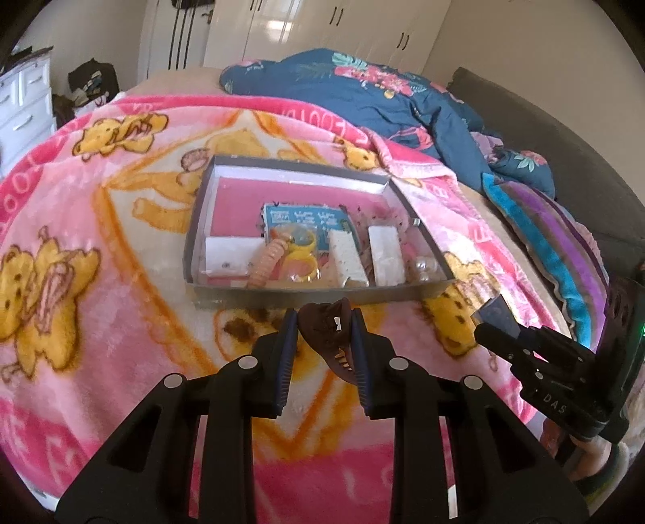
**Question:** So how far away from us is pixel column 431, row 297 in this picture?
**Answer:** around 30 centimeters

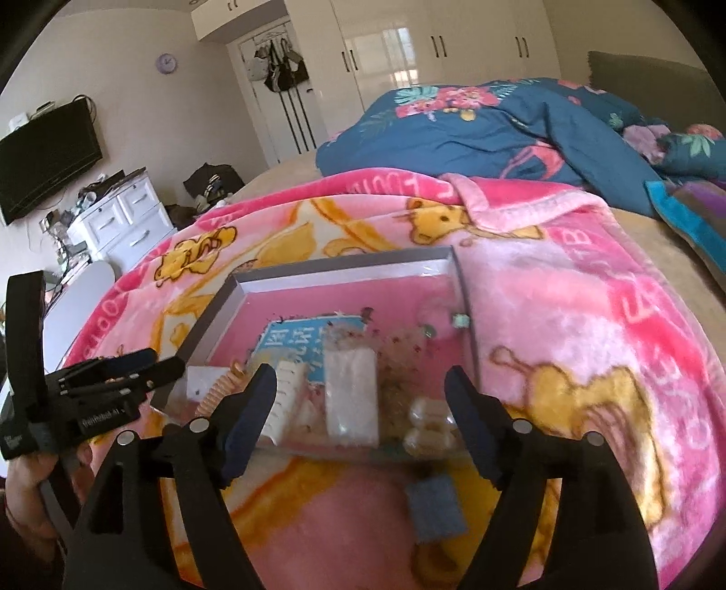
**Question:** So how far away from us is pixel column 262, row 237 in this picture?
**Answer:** around 54 centimeters

